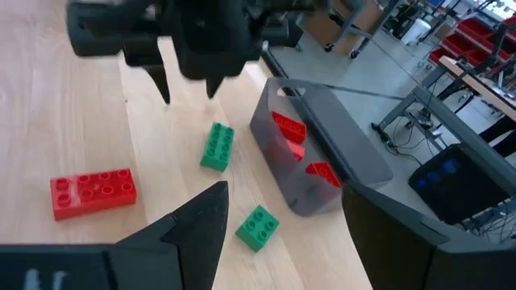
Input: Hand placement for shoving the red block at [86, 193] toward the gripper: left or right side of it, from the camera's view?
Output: Left.
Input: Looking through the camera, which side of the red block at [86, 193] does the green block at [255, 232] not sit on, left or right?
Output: Left.
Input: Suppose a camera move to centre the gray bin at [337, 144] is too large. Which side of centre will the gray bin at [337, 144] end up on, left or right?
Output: Left.
